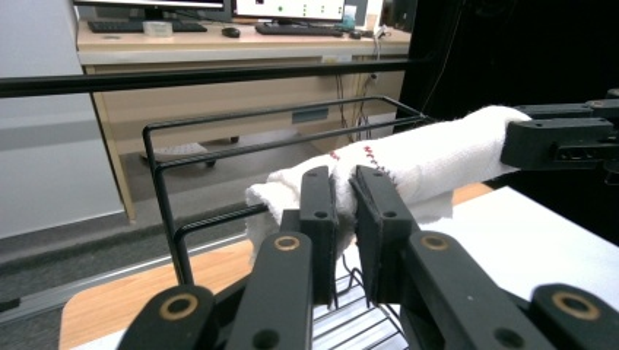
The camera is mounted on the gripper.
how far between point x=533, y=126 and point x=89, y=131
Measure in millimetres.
Approximately 1343mm.
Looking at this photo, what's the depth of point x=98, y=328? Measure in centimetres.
Approximately 37.2cm.
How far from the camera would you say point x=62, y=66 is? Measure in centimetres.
Approximately 99.5cm.
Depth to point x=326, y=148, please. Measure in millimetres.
Approximately 2039mm.
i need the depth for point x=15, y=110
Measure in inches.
Approximately 39.4in.
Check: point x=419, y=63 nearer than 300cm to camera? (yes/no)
Yes.
